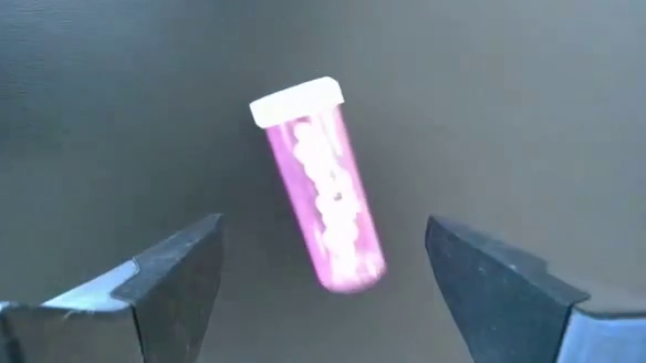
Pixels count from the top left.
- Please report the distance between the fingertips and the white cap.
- Roughly 3.8 cm.
